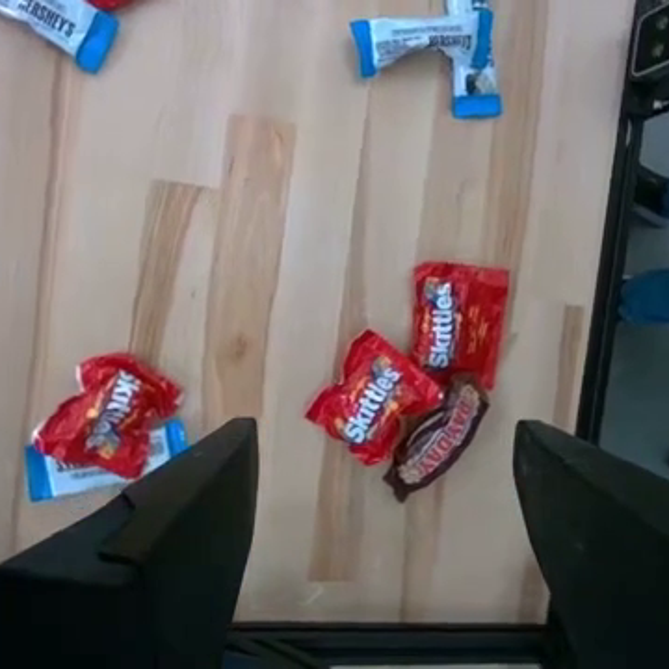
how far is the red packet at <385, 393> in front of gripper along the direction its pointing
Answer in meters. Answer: That'd be 0.251 metres.
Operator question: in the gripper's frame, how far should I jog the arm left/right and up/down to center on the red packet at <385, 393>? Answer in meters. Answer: Go 0.021 metres right and 0.106 metres down.
